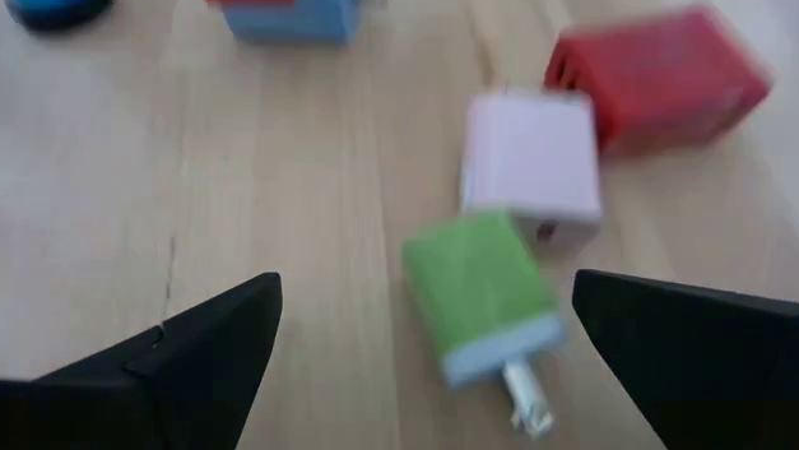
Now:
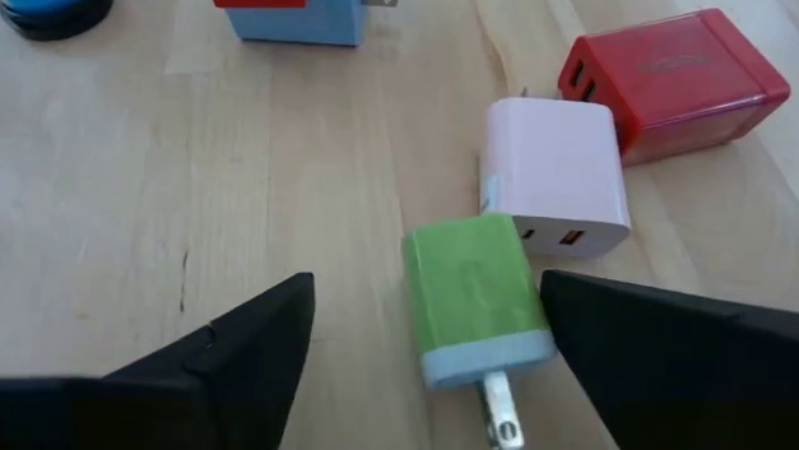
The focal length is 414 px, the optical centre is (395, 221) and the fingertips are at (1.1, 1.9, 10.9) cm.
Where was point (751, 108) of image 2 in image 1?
[730, 104]
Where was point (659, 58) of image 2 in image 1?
[642, 55]
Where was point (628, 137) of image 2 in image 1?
[608, 133]
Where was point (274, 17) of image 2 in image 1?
[265, 15]
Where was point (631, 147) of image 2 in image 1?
[611, 142]
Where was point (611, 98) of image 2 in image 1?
[592, 95]
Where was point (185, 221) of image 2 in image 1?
[173, 219]
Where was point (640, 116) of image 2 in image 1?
[620, 112]
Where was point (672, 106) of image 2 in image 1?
[652, 102]
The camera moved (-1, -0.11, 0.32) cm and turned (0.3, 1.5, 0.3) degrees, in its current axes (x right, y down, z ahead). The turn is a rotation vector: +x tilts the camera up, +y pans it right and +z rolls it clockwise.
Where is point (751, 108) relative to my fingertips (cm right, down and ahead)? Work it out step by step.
Match in image 1: (730, 104)
Lens distortion: small
Without the rotation = (730, 104) rotated by (-0.3, -1.5, -0.3) degrees = (711, 107)
Parallax in x = 711 - 751 = -40 px
Pixels from centre = 711 - 395 = 316 px
Depth = (focal length * move right - pixels from centre * move ahead) / parallax = (414 * (-1) - 316 * 0.32) / (-40) = (-414 - 101.12) / (-40) = -515.12 / (-40) = 12.9 cm
Right of the camera ~ 11.3 cm
Down from the camera ~ -3.5 cm
Offset = (right, down, depth) - fingertips = (11.3, -3.5, 12.9) - (1.1, 1.9, 10.9) = (10.2, -5.4, 2.0) cm
Would the fingertips close on that exact spot? no
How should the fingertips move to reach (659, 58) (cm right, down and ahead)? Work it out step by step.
Match in image 1: (642, 55)
Lens distortion: small
Without the rotation = (642, 55) rotated by (-0.3, -1.5, -0.3) degrees = (626, 59)
Parallax in x = 626 - 659 = -33 px
Pixels from centre = 626 - 395 = 231 px
Depth = (focal length * move right - pixels from centre * move ahead) / parallax = (414 * (-1) - 231 * 0.32) / (-33) = (-414 - 73.92) / (-33) = -487.92 / (-33) = 14.8 cm
Right of the camera ~ 9.6 cm
Down from the camera ~ -5.9 cm
Offset = (right, down, depth) - fingertips = (9.6, -5.9, 14.8) - (1.1, 1.9, 10.9) = (8.5, -7.8, 3.9) cm
Would the fingertips close on that exact spot? no
